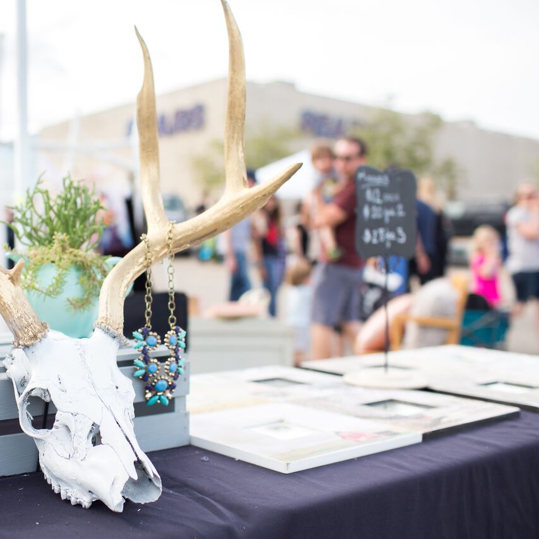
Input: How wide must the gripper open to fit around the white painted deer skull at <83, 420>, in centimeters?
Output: 12.6
